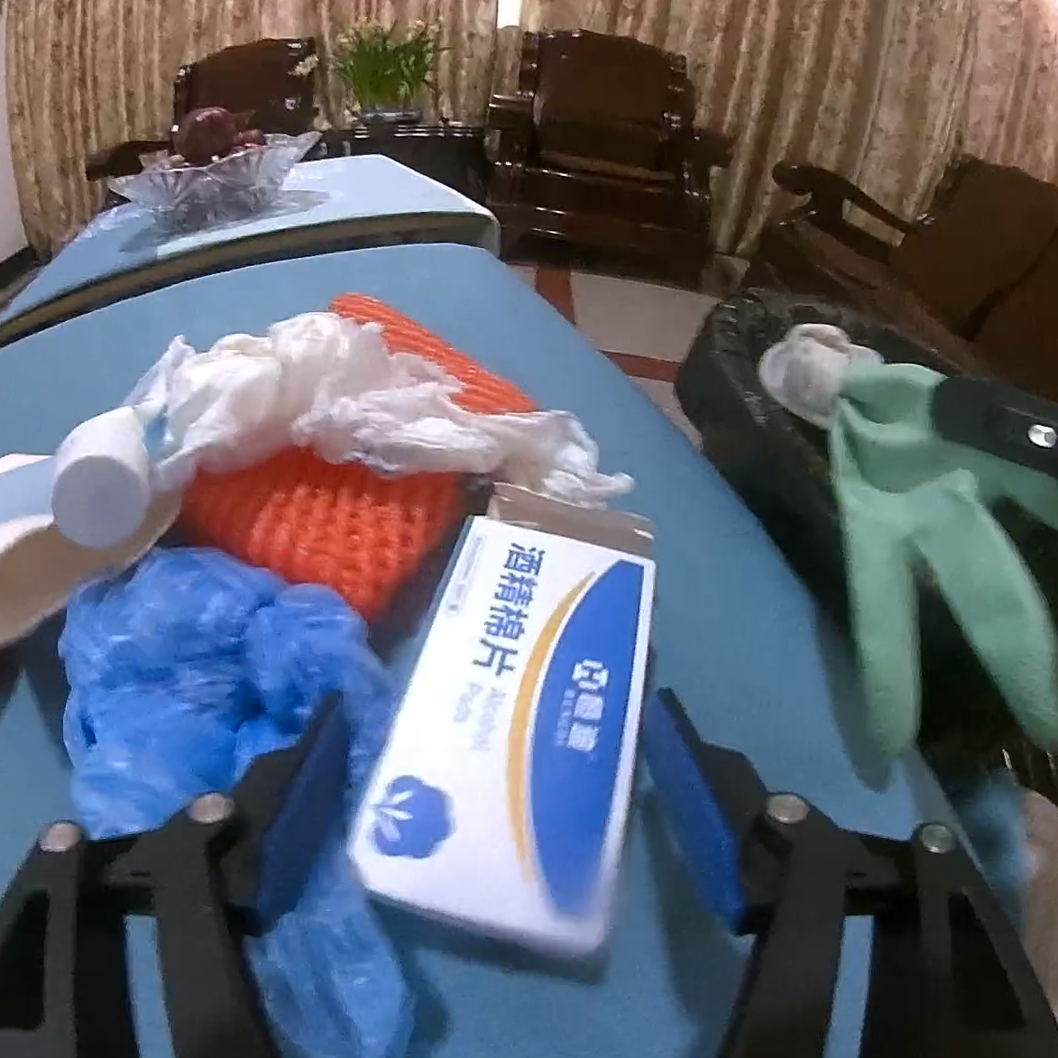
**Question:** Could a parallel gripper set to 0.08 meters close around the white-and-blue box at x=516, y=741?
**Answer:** Yes.

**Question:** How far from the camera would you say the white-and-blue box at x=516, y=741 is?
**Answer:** 112 millimeters.

